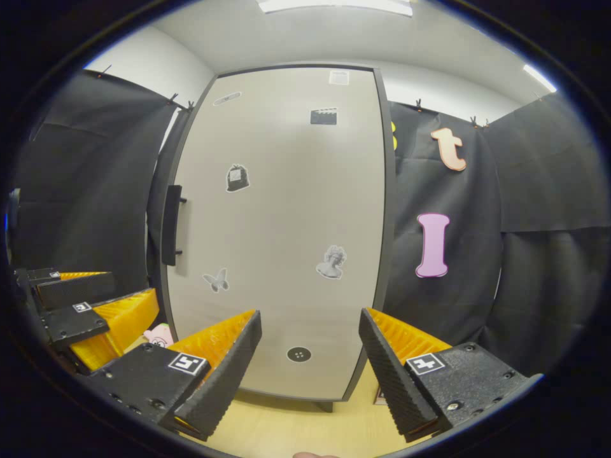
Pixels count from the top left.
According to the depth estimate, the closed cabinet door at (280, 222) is 29.0 centimeters from the camera.
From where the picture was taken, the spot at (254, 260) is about 29.5 centimeters away.
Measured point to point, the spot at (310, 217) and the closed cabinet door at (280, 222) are 4.3 centimeters apart.
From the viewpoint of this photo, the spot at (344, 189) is 27.7 centimeters away.
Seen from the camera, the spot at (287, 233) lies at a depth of 28.8 centimeters.
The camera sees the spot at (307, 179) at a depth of 28.5 centimeters.
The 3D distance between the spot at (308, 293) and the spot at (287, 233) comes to 10.4 centimeters.
